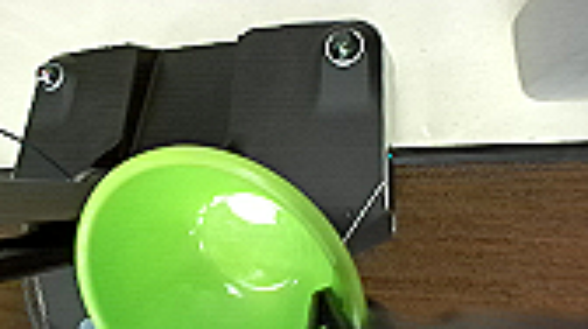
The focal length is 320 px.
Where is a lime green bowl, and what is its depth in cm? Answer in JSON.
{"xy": [211, 250], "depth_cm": 16.8}
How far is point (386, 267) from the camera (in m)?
0.67
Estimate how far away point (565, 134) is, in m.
0.64
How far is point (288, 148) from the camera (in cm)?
45.3
